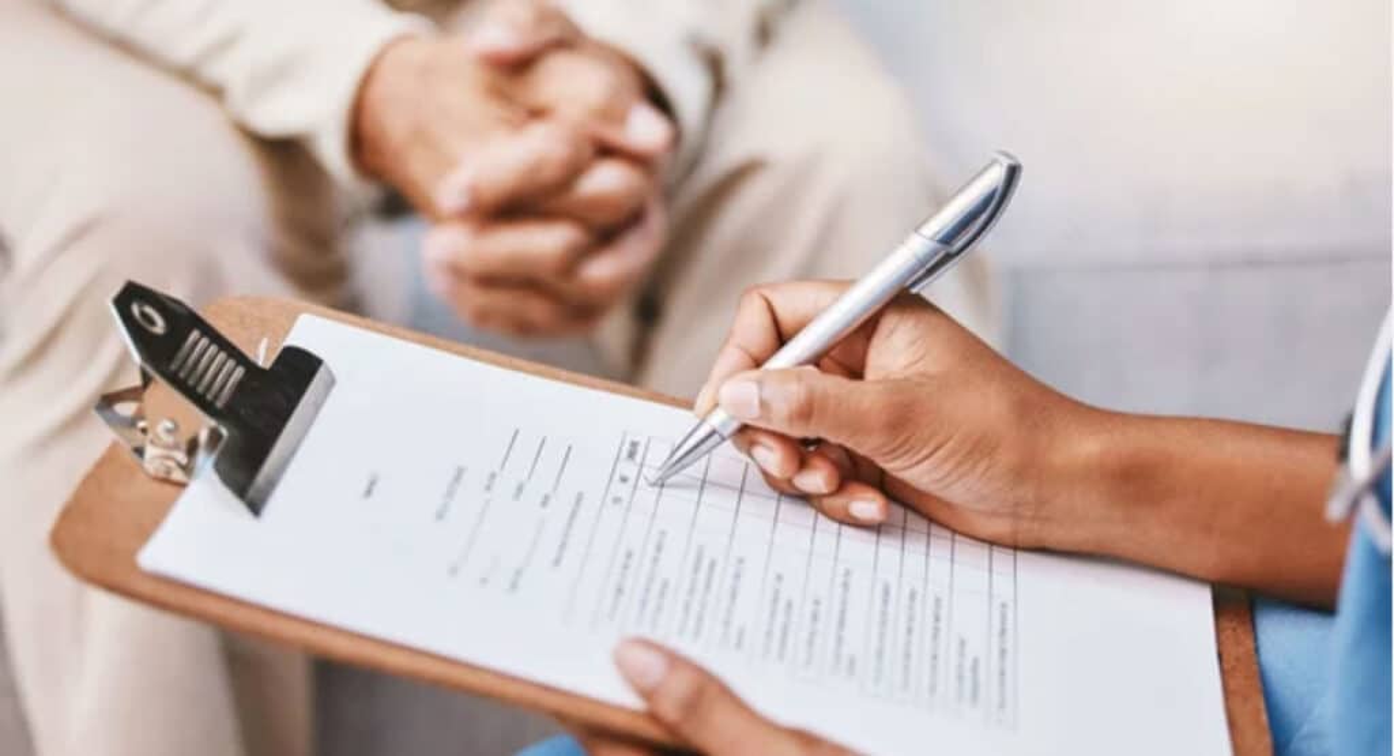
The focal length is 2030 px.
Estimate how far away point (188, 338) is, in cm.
49.5
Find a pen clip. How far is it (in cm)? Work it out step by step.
Pixel: (969, 215)
Opposite edges: (910, 288), (1014, 158)
Span in pixels = sqrt((1014 - 910)**2 + (288 - 158)**2) = 166 px
True span ~ 4.3 cm
Distance from the camera = focal length * true span / span in pixels = 2030 * 4.3 / 166 = 52.6 cm
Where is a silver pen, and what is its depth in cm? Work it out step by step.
Pixel: (874, 292)
Opposite edges: (648, 481), (1020, 169)
Span in pixels = sqrt((1020 - 648)**2 + (481 - 169)**2) = 486 px
True span ~ 12.4 cm
Distance from the camera = focal length * true span / span in pixels = 2030 * 12.4 / 486 = 51.8 cm
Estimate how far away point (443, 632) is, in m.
0.475
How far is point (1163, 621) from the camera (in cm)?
51.7
